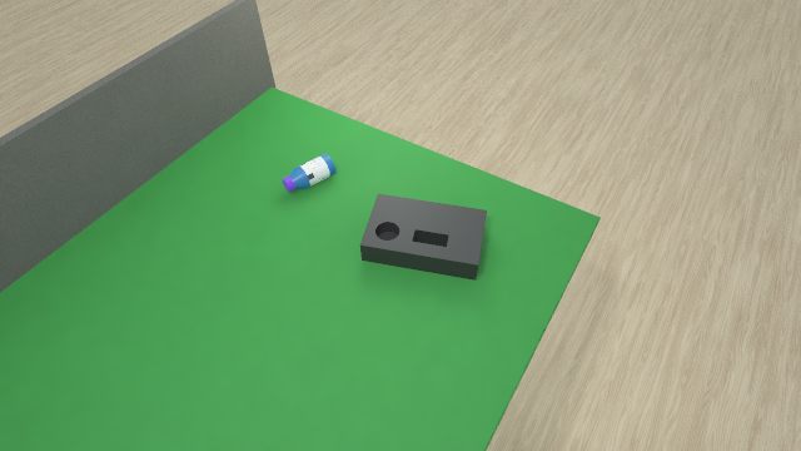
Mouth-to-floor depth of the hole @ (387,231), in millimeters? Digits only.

28

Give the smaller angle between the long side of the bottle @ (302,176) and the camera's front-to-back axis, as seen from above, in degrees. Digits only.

54

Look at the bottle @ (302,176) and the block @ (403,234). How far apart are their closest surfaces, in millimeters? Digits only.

128

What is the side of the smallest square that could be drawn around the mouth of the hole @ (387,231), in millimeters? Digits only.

44

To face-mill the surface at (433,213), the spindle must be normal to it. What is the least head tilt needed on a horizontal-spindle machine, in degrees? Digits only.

90

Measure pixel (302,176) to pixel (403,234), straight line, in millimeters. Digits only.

257

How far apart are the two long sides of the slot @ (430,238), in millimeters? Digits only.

28

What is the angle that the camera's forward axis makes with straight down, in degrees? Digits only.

40

